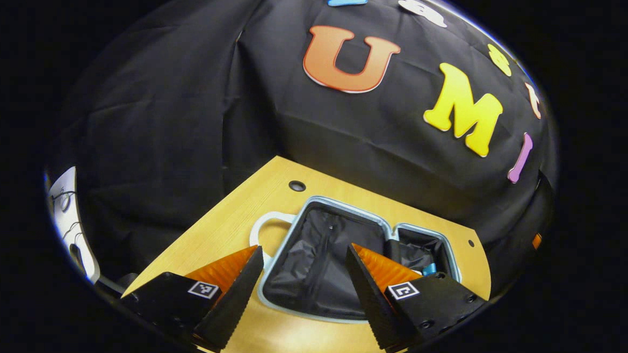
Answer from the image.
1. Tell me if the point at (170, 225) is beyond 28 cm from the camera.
Yes
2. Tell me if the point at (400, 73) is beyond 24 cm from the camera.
Yes
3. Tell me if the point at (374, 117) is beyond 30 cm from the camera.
Yes
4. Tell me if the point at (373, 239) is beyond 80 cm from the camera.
No
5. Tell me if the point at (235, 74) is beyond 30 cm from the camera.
Yes
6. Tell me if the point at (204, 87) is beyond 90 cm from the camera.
No
